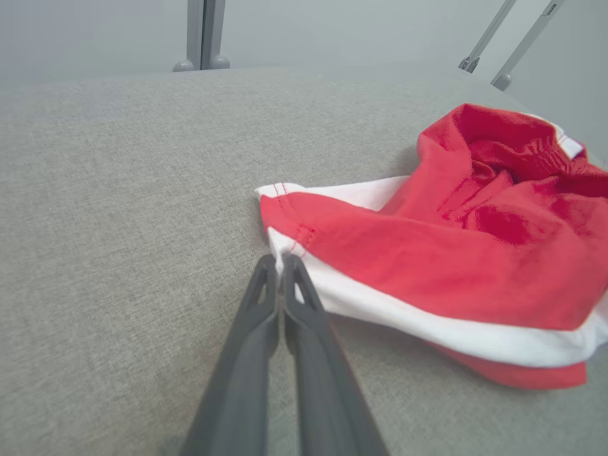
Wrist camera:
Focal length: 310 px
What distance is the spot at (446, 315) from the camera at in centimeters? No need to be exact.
13 cm, roughly.

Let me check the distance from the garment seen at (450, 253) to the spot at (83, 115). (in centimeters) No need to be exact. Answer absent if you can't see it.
Roughly 24 cm.

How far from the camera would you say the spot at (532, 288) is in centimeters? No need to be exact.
I'd say 15 cm.

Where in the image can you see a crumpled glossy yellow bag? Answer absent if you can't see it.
absent

